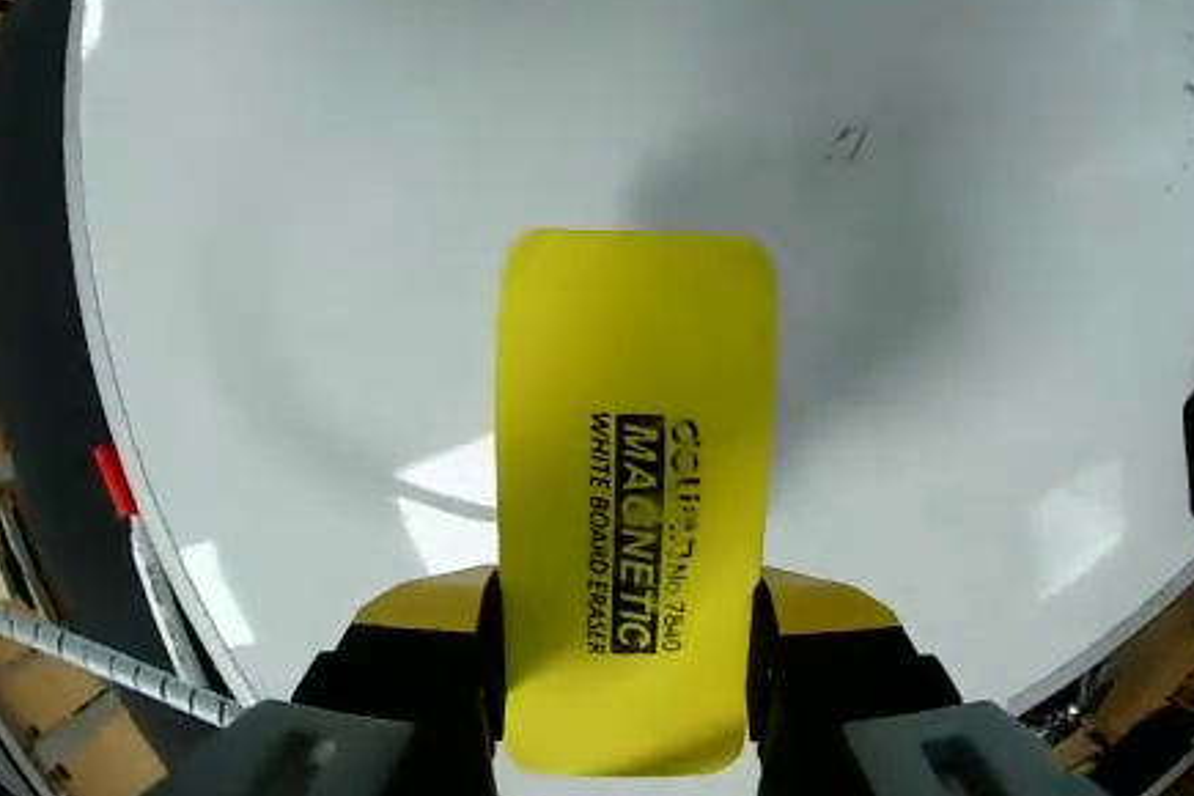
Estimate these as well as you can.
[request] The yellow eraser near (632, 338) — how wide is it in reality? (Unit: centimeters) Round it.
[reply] roughly 4 centimeters
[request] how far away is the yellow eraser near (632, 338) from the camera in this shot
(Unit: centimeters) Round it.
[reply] roughly 9 centimeters
